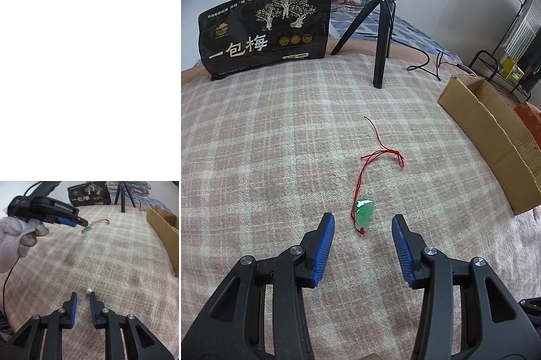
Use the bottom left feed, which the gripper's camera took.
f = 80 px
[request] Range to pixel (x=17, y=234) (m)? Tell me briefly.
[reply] Pixel (x=17, y=234) lies at roughly 0.089 metres from the camera.
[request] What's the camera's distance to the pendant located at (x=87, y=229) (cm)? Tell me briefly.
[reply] The pendant located at (x=87, y=229) appears at a camera distance of 22.6 centimetres.
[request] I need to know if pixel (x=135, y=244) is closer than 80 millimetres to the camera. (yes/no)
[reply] No.
